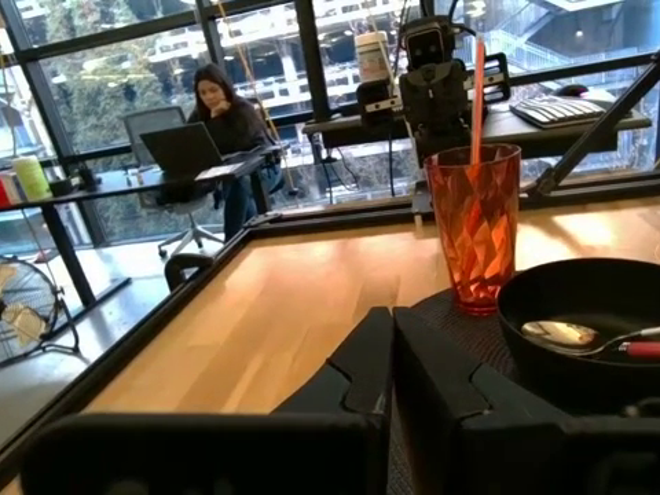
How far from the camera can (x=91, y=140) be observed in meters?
3.615

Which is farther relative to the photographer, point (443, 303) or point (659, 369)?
point (443, 303)

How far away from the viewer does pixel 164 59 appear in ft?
11.014

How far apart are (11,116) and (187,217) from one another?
62.39 inches

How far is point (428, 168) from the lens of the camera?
0.414 m

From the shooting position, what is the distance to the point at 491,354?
0.372 metres

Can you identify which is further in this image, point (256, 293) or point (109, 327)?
point (109, 327)

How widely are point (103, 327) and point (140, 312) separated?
8.05 inches

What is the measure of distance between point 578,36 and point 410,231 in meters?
2.815

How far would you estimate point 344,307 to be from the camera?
0.510 meters

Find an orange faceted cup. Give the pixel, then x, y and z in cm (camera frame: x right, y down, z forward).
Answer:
(470,227), at (13.0, -1.8, 40.2)

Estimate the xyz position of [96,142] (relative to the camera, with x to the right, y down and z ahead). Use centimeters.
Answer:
(-184.6, -83.5, 361.0)

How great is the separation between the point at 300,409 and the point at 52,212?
3077 millimetres

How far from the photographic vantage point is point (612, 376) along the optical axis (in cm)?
25.2

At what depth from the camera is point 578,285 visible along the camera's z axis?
1.212 ft

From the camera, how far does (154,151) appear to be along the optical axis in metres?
2.314

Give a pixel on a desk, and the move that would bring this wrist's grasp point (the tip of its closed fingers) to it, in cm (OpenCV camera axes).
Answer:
(129, 184), offset (-100.3, -33.0, 213.9)

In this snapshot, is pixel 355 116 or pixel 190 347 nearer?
pixel 190 347

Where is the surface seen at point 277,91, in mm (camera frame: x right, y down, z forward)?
(-392, -1170, 3362)
